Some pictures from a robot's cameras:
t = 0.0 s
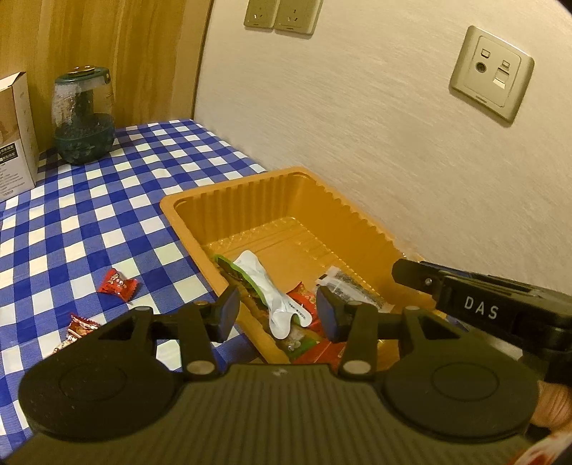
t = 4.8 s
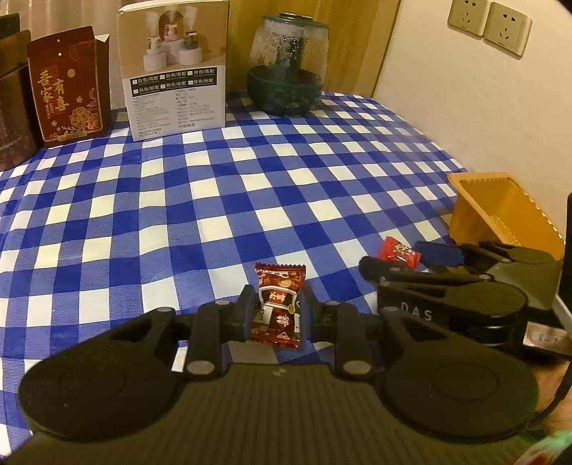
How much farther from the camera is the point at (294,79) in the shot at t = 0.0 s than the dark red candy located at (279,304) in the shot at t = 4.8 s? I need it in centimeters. 22.6 centimeters
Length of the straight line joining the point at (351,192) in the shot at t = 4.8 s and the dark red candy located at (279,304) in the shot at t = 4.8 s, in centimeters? approx. 18.3 centimeters
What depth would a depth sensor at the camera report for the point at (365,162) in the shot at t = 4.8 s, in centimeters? approx. 34.1 centimeters
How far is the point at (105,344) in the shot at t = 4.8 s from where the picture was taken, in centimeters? approx. 6.0 centimeters
